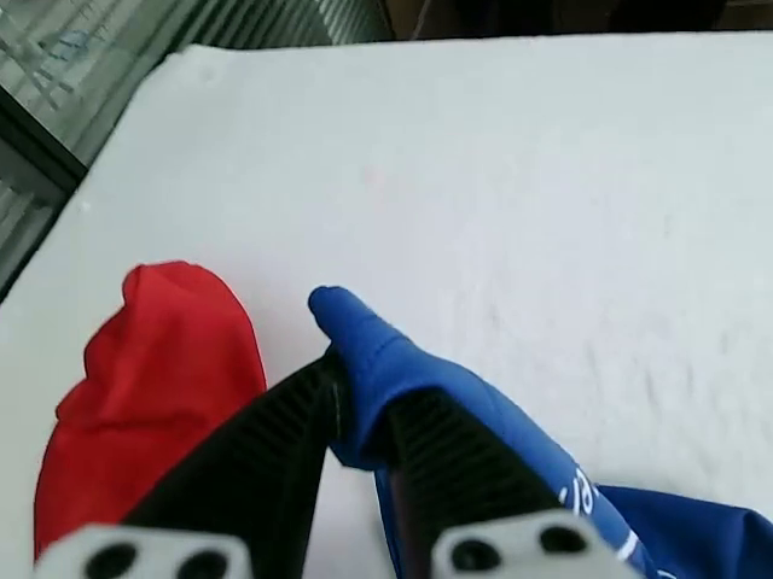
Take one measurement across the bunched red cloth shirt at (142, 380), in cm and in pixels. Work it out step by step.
True span ≈ 16.9 cm
Opposite edges: (40, 472), (235, 297)
Span in the image = √((235 − 40)² + (472 − 297)²) = 262 px
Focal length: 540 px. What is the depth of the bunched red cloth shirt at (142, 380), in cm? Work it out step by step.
Distance = focal length × true span ÷ span in the image = 540 × 16.9 ÷ 262 = 34.8 cm
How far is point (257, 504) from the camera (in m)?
0.086
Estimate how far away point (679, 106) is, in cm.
41.5
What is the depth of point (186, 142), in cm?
54.0
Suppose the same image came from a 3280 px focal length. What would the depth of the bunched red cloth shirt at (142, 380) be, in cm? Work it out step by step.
Distance = focal length × true span ÷ span in the image = 3280 × 16.9 ÷ 262 = 211.6 cm
